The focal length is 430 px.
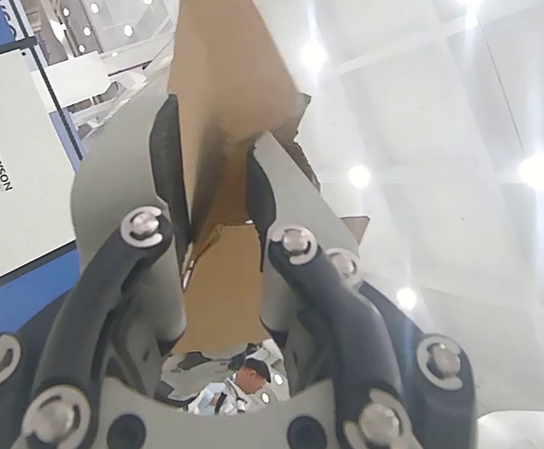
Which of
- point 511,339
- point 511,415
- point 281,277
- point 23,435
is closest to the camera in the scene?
point 23,435

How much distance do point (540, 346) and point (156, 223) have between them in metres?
5.553

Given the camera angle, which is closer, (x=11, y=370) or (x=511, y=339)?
(x=11, y=370)

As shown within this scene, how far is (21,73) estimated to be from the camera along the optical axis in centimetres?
249.2

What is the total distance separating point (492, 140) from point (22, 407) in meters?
5.010

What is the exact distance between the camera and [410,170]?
5118mm

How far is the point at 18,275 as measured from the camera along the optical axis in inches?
106.98

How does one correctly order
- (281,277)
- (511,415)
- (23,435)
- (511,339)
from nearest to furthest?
(23,435), (281,277), (511,415), (511,339)

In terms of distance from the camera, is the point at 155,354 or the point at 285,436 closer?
the point at 285,436

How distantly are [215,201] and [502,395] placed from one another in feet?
19.594

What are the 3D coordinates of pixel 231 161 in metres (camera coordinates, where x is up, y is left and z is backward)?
(0.017, 0.011, -0.117)

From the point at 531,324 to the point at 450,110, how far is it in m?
2.316

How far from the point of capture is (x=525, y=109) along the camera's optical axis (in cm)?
414.0

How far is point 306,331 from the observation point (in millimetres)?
85

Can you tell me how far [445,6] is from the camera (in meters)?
4.167

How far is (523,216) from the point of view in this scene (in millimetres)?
4478

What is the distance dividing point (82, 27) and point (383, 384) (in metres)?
7.244

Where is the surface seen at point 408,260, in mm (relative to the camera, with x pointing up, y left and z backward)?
(-414, -1654, -5539)

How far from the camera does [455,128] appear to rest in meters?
4.599

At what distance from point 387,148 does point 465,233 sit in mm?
1262

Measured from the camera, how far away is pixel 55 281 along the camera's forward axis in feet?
9.260

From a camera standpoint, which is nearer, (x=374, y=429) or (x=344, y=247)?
(x=374, y=429)

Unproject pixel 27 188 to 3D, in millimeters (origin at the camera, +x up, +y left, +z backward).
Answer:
(213, 1612, -2637)
